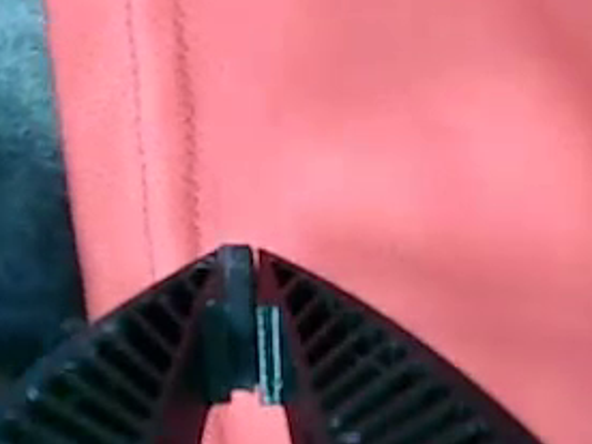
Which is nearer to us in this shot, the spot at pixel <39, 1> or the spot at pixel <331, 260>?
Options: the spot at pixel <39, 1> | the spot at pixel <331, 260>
the spot at pixel <39, 1>

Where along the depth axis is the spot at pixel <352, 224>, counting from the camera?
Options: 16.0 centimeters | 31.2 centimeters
16.0 centimeters

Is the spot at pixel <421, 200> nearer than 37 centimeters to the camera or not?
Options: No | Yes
Yes

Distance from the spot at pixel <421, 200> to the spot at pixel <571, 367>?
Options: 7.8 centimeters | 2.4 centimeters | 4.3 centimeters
4.3 centimeters

